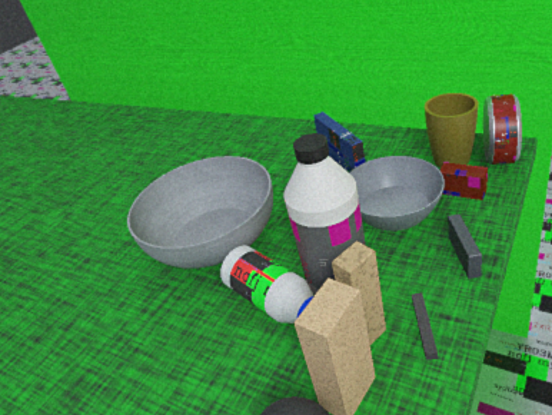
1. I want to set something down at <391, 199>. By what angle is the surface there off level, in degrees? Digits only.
0
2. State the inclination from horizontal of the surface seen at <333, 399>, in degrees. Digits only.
90
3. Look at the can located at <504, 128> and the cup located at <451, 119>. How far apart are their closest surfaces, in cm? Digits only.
1
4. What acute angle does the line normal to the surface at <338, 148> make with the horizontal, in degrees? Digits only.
0
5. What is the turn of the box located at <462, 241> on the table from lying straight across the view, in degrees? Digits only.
88
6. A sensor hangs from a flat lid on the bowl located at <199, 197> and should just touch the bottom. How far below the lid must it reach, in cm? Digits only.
6
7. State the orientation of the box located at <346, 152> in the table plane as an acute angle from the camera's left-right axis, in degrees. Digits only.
67
